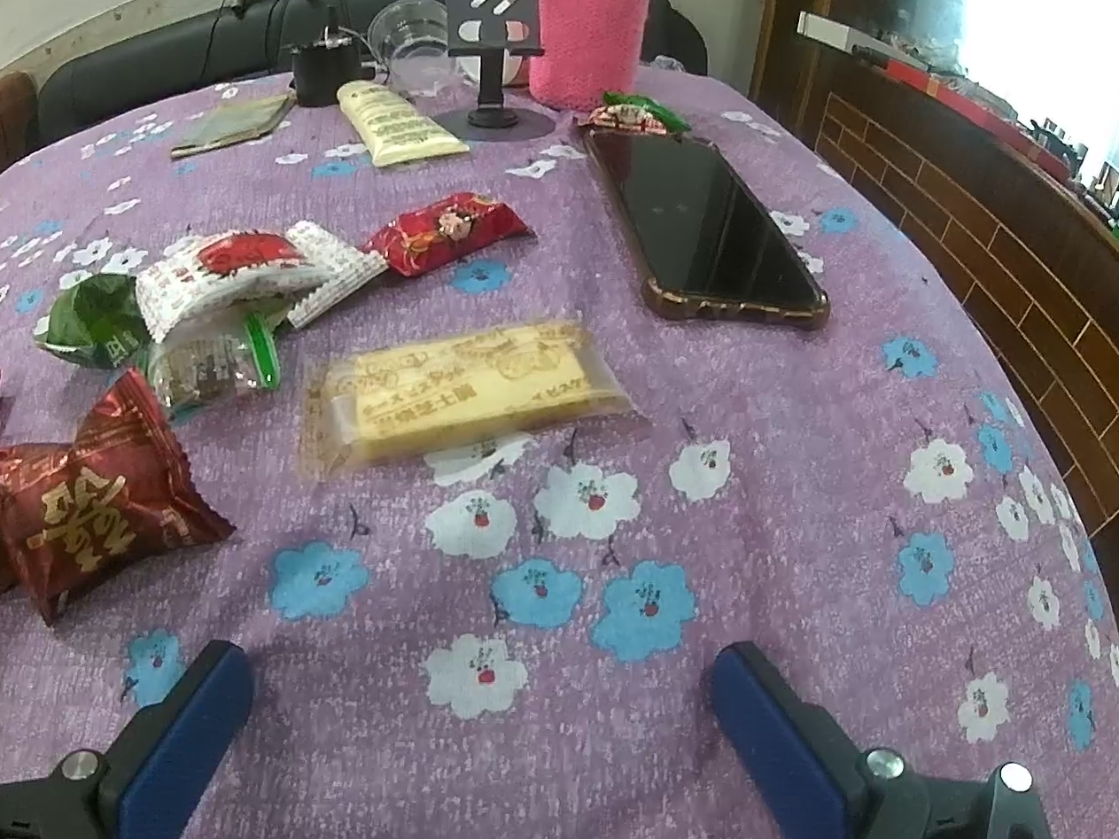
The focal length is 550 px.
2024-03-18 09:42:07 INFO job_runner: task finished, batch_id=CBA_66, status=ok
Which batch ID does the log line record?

The log line records batch ID CBA_66.

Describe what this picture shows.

A gripper reaches over a table covered with a floral cloth, where wrapped snacks, a phone and a few other items are lying.

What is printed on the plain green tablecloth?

It isn't plain green; it's purple with flowers.

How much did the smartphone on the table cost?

Can't tell from the photo.

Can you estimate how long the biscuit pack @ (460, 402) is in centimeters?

8.7 centimetres

